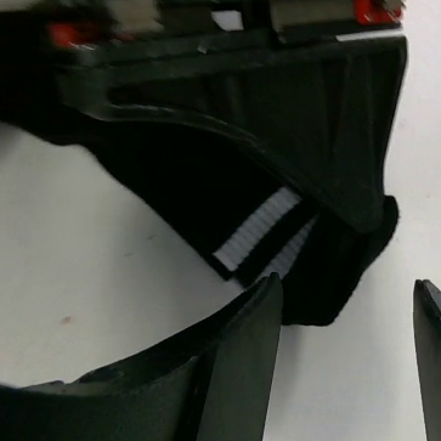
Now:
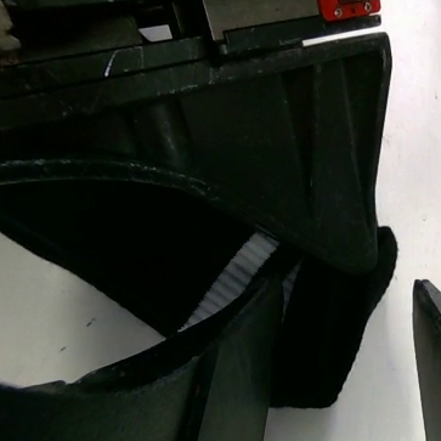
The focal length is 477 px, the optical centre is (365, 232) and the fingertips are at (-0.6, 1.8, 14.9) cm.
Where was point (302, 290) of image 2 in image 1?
[315, 238]
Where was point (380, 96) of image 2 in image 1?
[396, 87]
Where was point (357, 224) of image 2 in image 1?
[367, 188]
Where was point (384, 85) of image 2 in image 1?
[399, 78]
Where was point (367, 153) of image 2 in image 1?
[381, 132]
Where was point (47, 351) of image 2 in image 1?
[117, 254]
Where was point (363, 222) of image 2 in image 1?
[373, 188]
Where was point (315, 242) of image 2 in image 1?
[332, 198]
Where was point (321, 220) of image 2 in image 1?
[339, 181]
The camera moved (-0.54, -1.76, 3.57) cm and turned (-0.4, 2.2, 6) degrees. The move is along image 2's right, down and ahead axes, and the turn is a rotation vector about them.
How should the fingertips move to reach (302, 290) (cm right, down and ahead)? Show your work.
Same point in image 1: (315, 238)
Lens distortion: small
Corrected for the turn = (315, 238) rotated by (0.4, -2.2, -6) degrees = (297, 241)
Disparity in y = 241 - 290 = -49 px
Pixels from centre = 241 - 232 = 9 px
Depth = (focal length · move down - pixels from centre · move ahead) / disparity = (477 · (-1.76) - 9 · 3.57) / (-49) = (-839.52 - 32.13) / (-49) = -871.65 / (-49) = 17.8 cm
Right of the camera = (x - centre x) · depth / focal length = (302 - 365) · 17.8 / 477 = -2.4 cm
Down from the camera = (y - centre y) · depth / focal length = (290 - 232) · 17.8 / 477 = 2.2 cm
Offset = (right, down, depth) - fingertips = (-2.4, 2.2, 17.8) - (-0.6, 1.8, 14.9) = (-1.8, 0.4, 2.9) cm
Would closing now pinch that exact spot? no
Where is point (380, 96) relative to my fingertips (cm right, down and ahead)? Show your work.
Same point in image 1: (396, 87)
Lens distortion: small
Corrected for the turn = (396, 87) rotated by (0.4, -2.2, -6) degrees = (362, 82)
Disparity in x = 362 - 380 = -18 px
Pixels from centre = 362 - 365 = -3 px
Depth = (focal length · move right - pixels from centre · move ahead) / disparity = (477 · (-0.54) - (-3) · 3.57) / (-18) = (-257.58 - (-10.71)) / (-18) = -246.87 / (-18) = 13.7 cm
Right of the camera = (x - centre x) · depth / focal length = (380 - 365) · 13.7 / 477 = 0.4 cm
Down from the camera = (y - centre y) · depth / focal length = (96 - 232) · 13.7 / 477 = -3.9 cm
Offset = (right, down, depth) - fingertips = (0.4, -3.9, 13.7) - (-0.6, 1.8, 14.9) = (1.0, -5.7, -1.2) cm
Would closing now pinch that exact spot? no
